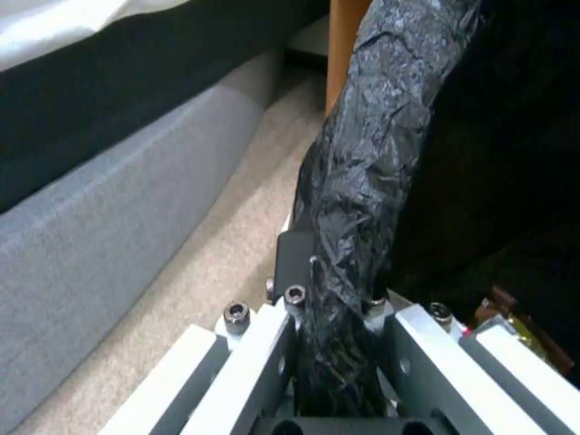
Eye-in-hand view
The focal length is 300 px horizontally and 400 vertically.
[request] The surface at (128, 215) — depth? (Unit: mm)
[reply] The surface at (128, 215) sits about 432 mm away.
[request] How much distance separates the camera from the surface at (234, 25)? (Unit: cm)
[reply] The depth is 52.5 cm.
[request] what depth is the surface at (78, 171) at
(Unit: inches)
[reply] Around 14.8 in.
